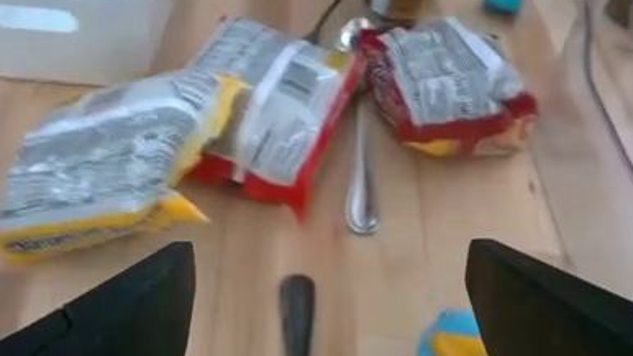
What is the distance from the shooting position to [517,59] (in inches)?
17.11

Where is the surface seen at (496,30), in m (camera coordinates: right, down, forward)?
(0.152, -0.125, 0.456)

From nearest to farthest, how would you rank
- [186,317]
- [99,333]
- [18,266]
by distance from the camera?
[99,333] < [186,317] < [18,266]

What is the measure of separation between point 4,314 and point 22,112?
0.483 ft

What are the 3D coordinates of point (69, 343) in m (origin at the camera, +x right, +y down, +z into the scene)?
(-0.030, 0.020, 0.063)

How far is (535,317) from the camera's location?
0.280ft

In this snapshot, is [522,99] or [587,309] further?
[522,99]

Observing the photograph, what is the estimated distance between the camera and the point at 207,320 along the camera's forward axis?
0.28 m

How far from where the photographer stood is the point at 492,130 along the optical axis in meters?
0.33

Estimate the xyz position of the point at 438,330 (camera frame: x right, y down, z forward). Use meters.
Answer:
(0.055, 0.069, 0.244)

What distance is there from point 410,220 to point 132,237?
0.551ft

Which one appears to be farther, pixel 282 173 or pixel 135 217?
pixel 282 173

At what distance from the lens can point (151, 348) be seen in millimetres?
79

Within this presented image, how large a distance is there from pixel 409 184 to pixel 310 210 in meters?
0.07

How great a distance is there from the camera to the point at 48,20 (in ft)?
1.08

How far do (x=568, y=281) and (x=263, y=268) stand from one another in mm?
230

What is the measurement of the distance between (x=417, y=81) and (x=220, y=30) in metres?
0.14

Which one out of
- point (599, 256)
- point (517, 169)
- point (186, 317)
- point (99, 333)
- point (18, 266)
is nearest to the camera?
point (99, 333)

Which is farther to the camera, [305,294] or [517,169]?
[517,169]

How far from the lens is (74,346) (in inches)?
2.44

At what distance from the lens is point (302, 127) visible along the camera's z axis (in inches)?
12.49

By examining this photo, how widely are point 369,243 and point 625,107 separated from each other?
9.54 inches

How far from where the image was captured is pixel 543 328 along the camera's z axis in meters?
0.08
